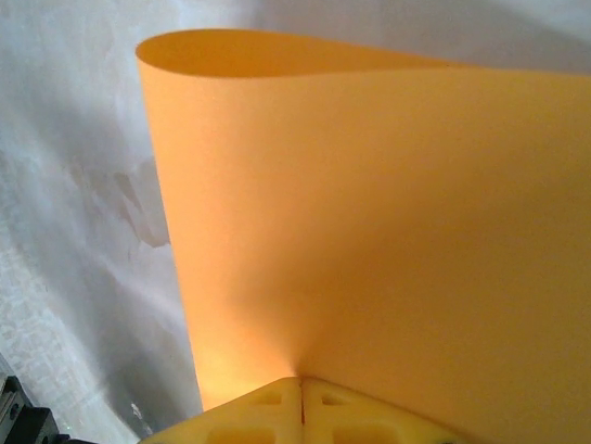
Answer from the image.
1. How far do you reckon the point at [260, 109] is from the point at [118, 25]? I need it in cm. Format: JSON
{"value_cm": 5.9}
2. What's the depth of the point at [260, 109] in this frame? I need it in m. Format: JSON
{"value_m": 0.065}
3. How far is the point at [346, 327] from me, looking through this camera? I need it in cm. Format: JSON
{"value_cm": 7.2}
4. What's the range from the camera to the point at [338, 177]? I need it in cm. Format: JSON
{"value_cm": 6.2}
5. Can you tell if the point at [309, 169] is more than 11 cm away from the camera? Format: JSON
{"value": false}
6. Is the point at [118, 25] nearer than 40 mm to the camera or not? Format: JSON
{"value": false}
